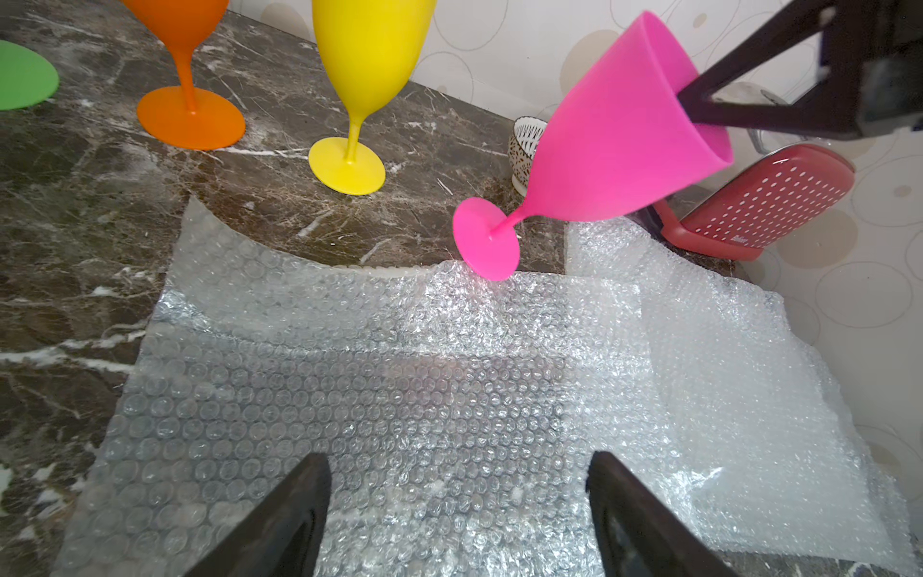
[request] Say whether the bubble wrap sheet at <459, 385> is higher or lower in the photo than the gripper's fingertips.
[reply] In the photo, the bubble wrap sheet at <459, 385> appears higher than the gripper's fingertips.
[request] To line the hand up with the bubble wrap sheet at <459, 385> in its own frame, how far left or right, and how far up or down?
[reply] It's 0.2 cm to the right and 9.8 cm down.
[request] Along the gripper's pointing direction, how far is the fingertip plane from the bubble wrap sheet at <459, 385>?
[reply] About 13.9 cm along the axis.
